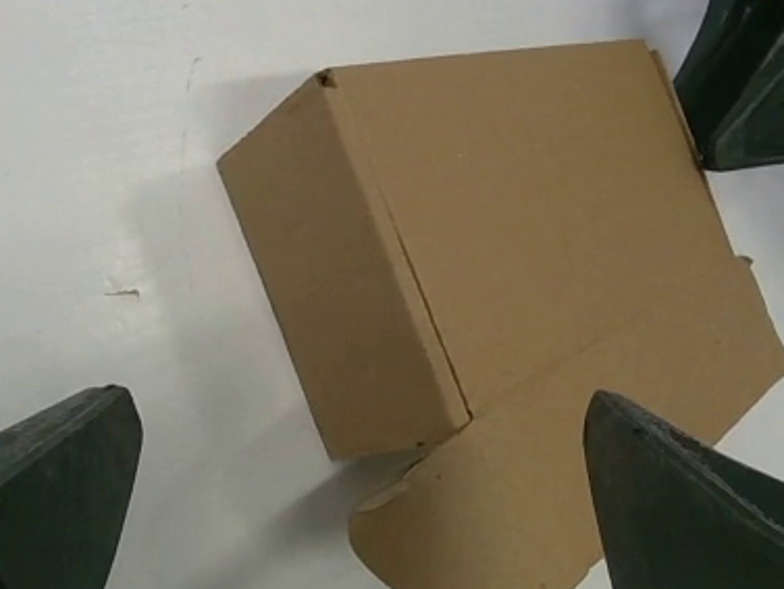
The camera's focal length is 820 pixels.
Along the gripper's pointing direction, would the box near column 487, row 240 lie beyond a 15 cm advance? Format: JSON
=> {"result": false}
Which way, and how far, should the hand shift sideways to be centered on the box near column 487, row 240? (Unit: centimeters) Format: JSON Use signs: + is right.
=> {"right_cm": 3.1}
